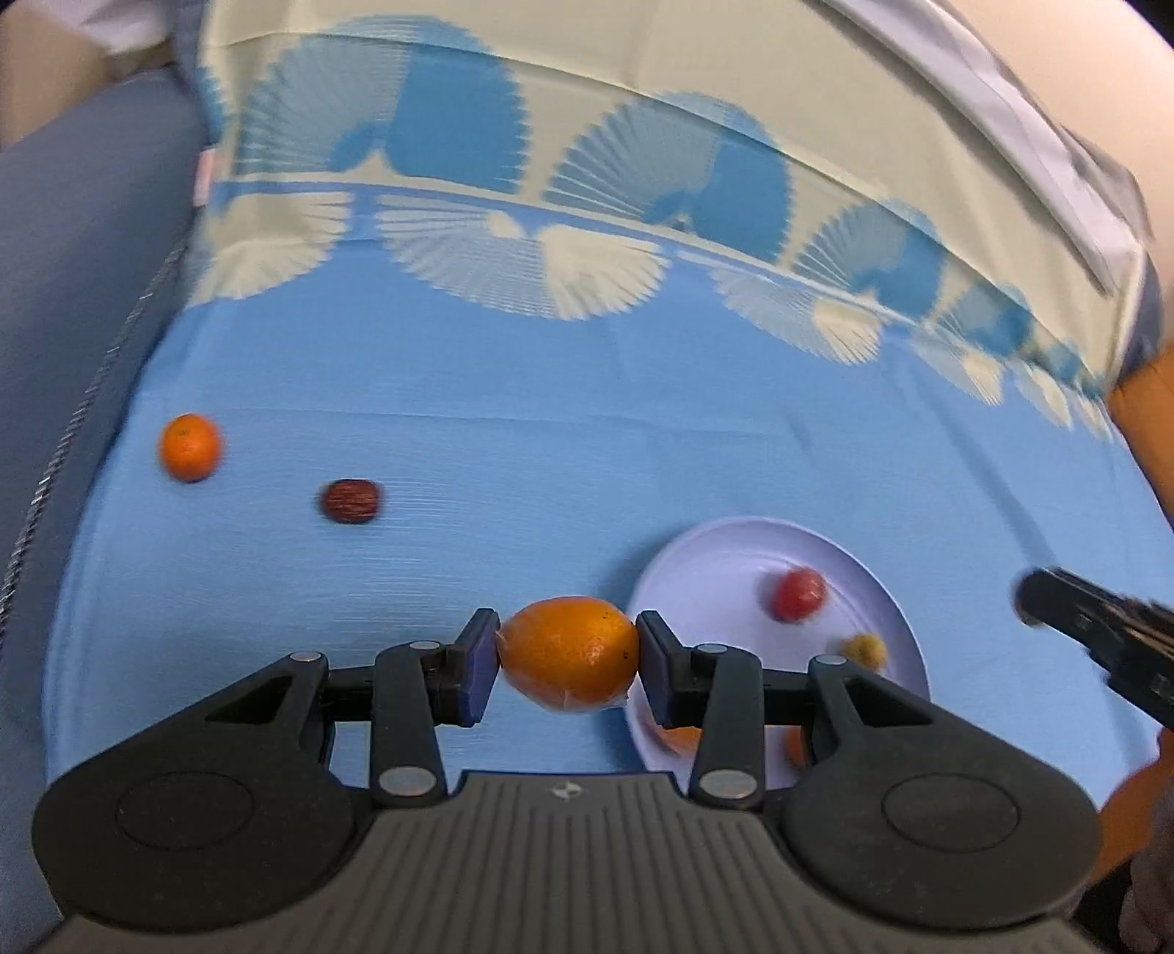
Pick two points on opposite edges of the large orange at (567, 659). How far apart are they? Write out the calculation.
Physical span ≈ 3.0 cm
Edge pixels: (567, 596), (567, 710)
Span in pixels = 710 − 596 = 114 px
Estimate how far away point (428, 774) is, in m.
0.061
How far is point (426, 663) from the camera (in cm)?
9.9
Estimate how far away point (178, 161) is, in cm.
28.1
